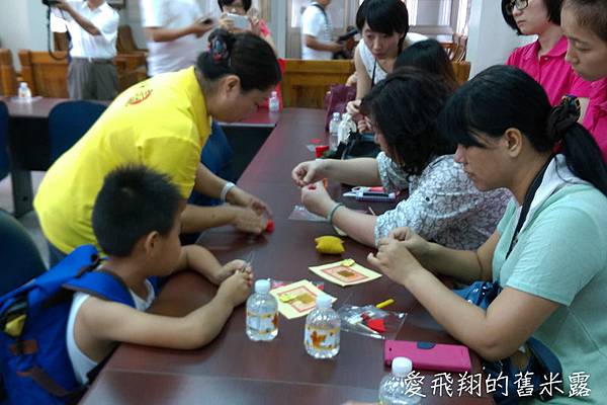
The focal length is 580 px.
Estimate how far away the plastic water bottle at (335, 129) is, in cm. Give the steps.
Opposite edges: (336, 112), (332, 150)
Physical size parallel to the image plane ≈ 22.3 cm
Size in the image = √((336 - 332)² + (150 - 112)²) = 38 px
Depth = focal length × physical size / size in the image = 580 × 22.3 / 38 = 340.4 cm
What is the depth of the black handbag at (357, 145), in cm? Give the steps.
Opposite edges: (340, 152), (380, 150)
Physical size parallel to the image plane ≈ 17.7 cm
Size in the image = √((380 - 340)² + (152 - 150)²) = 40 px
Depth = focal length × physical size / size in the image = 580 × 17.7 / 40 = 256.6 cm
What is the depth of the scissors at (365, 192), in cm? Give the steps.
Opposite edges: (342, 194), (385, 190)
Physical size parallel to the image plane ≈ 17.2 cm
Size in the image = √((385 - 342)² + (194 - 190)²) = 43 px
Depth = focal length × physical size / size in the image = 580 × 17.2 / 43 = 232.0 cm
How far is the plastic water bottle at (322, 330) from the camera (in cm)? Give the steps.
Opposite edges: (324, 294), (321, 359)
Physical size parallel to the image plane ≈ 13.4 cm
Size in the image = √((324 - 321)² + (359 - 294)²) = 65 px
Depth = focal length × physical size / size in the image = 580 × 13.4 / 65 = 119.6 cm
